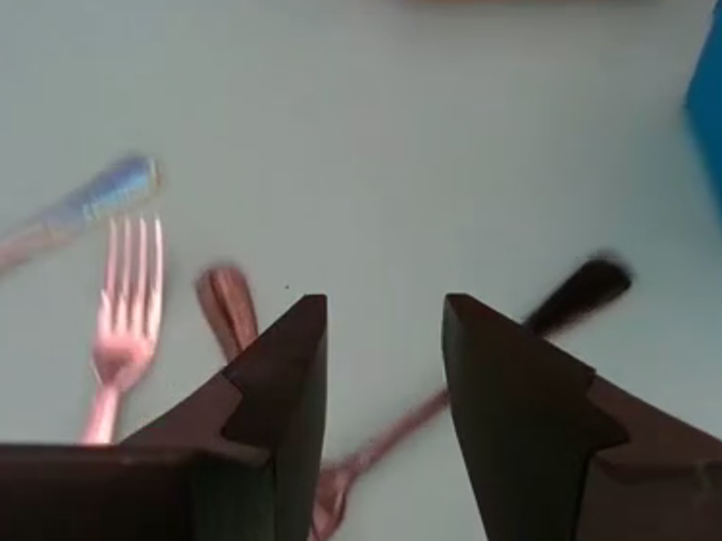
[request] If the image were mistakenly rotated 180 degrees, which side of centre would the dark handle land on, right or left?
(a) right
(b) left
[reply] (b) left
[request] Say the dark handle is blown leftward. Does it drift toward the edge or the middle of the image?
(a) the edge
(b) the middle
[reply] (b) the middle
